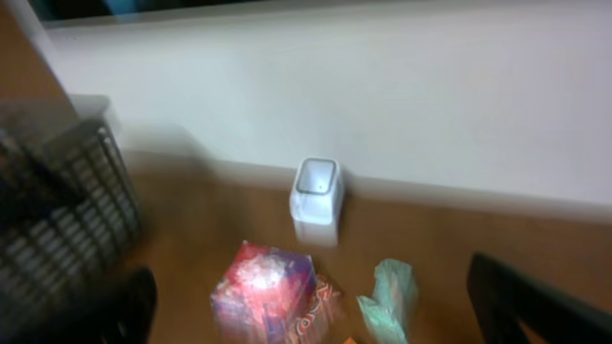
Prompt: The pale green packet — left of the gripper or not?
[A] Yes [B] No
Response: B

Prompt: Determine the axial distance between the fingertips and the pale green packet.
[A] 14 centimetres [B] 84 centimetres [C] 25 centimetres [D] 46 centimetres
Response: C

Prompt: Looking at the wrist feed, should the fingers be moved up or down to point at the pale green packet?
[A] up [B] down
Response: B

